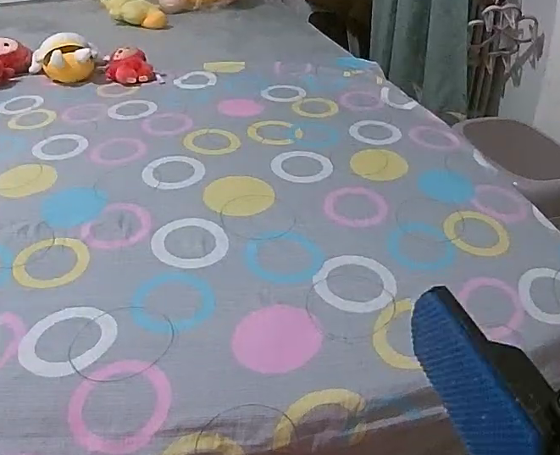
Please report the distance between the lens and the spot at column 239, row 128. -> 99.2 cm.
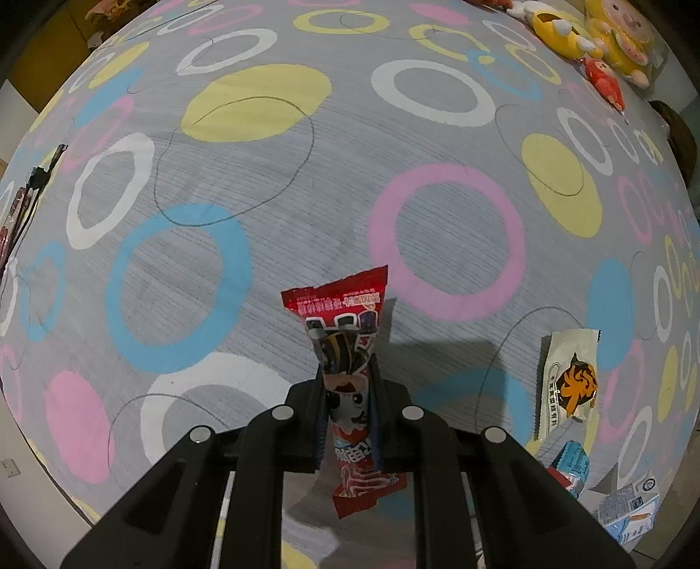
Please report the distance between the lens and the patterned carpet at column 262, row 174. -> 14.0 cm.
